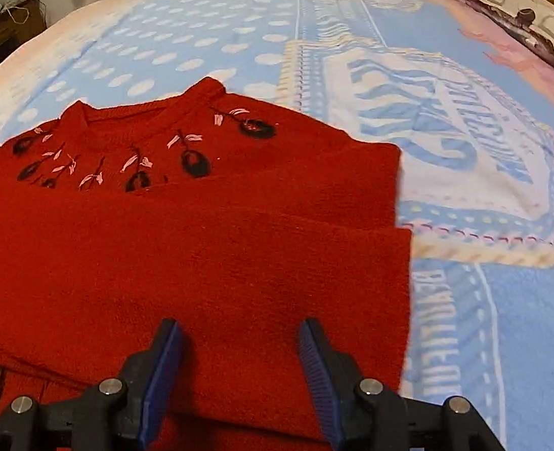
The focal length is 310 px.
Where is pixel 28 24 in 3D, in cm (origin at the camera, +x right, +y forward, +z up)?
(-167.6, 132.1, 150.1)

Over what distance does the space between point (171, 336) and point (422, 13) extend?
2.364 feet

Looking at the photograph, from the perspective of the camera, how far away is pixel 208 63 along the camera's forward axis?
0.306 m

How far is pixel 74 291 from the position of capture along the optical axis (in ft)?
0.422

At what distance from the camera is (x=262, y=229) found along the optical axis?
0.145 m

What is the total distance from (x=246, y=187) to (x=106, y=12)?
0.860 meters

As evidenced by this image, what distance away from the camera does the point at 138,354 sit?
3.35 inches

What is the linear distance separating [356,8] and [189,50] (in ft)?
1.103

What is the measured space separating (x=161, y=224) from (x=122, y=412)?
0.347ft

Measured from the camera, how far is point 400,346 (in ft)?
0.373

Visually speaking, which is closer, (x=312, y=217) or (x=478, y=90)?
(x=312, y=217)

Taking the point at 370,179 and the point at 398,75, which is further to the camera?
the point at 398,75

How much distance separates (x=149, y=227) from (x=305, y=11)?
474 millimetres

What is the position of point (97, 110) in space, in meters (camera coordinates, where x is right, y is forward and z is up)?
(-0.177, 0.263, 0.121)

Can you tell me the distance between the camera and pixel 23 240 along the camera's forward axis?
151 mm

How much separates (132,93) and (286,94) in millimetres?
162

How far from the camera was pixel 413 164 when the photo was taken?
20.5cm

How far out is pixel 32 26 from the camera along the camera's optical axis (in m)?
1.362

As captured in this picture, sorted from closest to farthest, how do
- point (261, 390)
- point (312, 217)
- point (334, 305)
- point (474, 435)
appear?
point (474, 435), point (261, 390), point (334, 305), point (312, 217)

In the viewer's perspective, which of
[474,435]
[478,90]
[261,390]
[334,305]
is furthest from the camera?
[478,90]

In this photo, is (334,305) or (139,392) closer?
(139,392)

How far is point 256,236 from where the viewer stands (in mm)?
143

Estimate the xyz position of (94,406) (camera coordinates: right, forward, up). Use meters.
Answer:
(-0.045, 0.058, -0.045)
